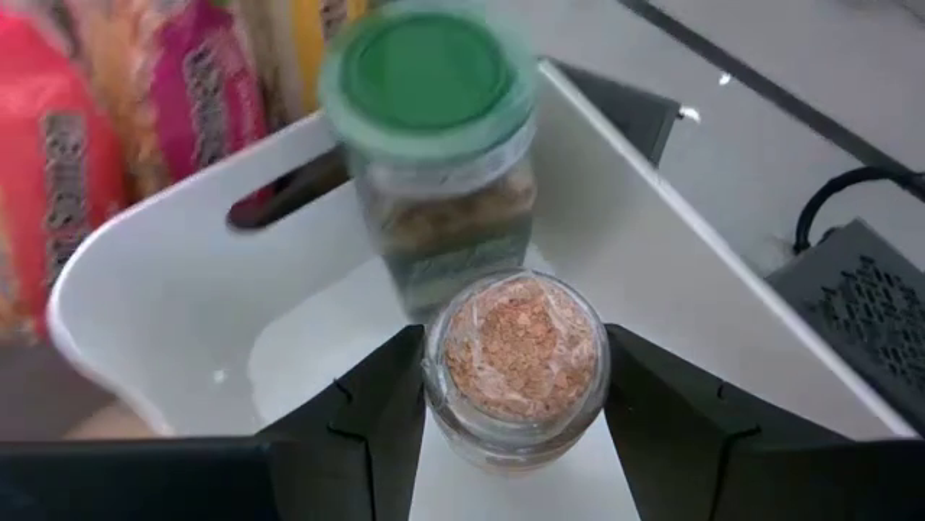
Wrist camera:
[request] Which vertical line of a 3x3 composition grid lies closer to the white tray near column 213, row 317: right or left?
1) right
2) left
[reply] 2) left
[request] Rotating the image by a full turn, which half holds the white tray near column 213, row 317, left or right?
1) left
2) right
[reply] 1) left
